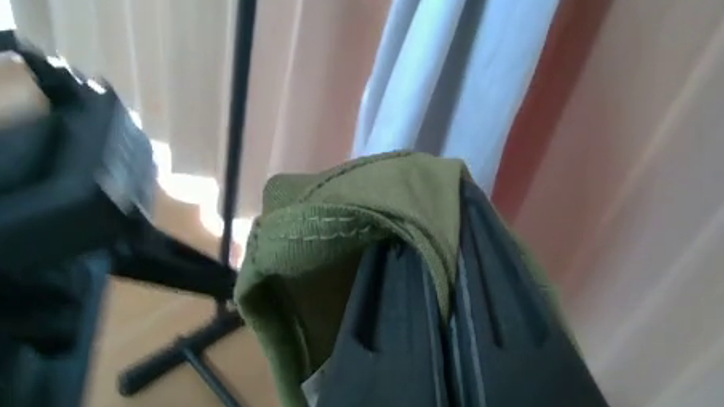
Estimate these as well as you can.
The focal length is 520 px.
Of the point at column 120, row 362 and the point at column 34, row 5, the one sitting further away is the point at column 34, row 5.
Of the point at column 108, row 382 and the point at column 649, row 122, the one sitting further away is the point at column 108, row 382.
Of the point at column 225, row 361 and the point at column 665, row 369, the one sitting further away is the point at column 225, row 361.
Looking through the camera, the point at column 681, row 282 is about 577 millimetres away.
